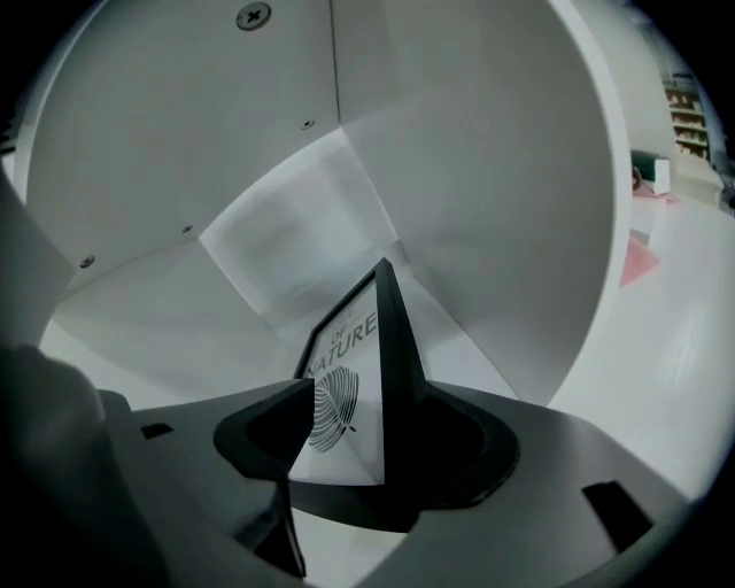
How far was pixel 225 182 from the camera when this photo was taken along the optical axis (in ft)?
0.606

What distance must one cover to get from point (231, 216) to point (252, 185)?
54mm

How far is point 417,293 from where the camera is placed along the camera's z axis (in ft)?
0.717

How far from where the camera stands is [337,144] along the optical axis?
18.5 cm

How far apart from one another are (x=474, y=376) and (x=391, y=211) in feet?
0.631

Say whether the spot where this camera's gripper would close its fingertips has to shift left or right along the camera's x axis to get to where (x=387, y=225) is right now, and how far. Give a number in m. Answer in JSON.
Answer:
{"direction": "right", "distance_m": 0.037}

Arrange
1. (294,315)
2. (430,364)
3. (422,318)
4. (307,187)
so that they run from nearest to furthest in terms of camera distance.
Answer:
(430,364) < (422,318) < (307,187) < (294,315)

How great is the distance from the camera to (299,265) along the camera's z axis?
0.255 metres

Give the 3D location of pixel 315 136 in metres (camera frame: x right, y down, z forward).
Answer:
(-0.067, -0.205, 0.176)

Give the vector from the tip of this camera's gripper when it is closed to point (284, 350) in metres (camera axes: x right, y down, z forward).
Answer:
(-0.132, 0.044, 0.162)

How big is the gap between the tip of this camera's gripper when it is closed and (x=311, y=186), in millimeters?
232

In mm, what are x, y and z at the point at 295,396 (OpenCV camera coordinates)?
(-32, 47, 69)

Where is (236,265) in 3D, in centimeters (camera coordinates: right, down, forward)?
(-21.0, -4.4, 23.9)

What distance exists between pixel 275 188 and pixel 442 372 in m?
0.291

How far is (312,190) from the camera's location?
21.0cm

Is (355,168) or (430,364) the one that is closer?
(430,364)

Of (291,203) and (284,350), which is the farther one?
(284,350)

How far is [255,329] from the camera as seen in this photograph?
25.0 centimetres

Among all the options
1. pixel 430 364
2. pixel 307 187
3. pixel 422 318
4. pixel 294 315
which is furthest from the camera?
pixel 294 315

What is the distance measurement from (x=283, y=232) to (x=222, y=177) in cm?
13.0

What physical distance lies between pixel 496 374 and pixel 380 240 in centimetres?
21.3

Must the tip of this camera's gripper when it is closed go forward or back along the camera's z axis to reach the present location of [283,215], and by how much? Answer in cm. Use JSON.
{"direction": "forward", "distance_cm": 11.4}

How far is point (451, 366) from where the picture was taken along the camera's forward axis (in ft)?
0.422

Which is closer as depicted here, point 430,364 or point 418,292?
point 430,364

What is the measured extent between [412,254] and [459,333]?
0.107 metres

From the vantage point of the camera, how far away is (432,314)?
182mm

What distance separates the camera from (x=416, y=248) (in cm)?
18.0
